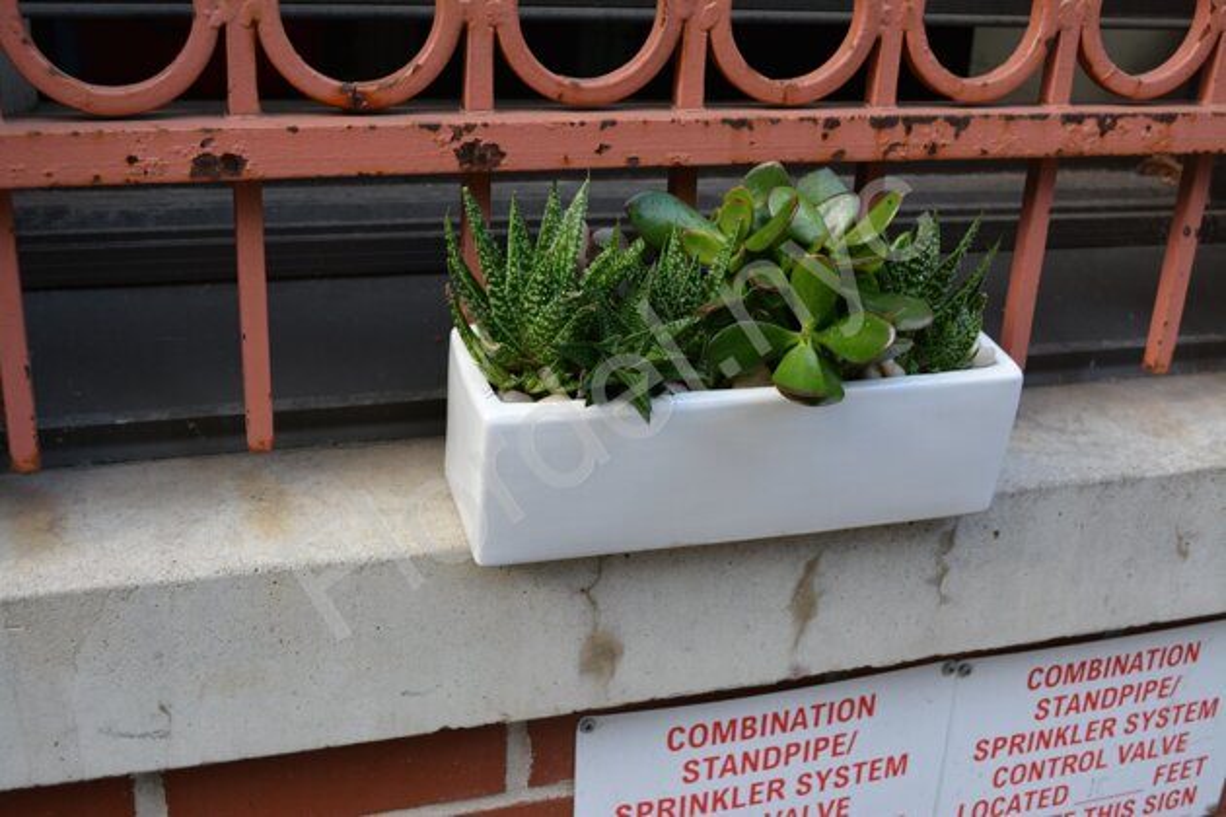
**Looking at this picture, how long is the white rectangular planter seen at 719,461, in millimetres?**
302 mm.

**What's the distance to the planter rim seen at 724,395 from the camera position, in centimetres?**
107.7 cm.

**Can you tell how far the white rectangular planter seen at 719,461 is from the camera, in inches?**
43.0 in.

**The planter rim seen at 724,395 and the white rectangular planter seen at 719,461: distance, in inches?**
1.5 in.

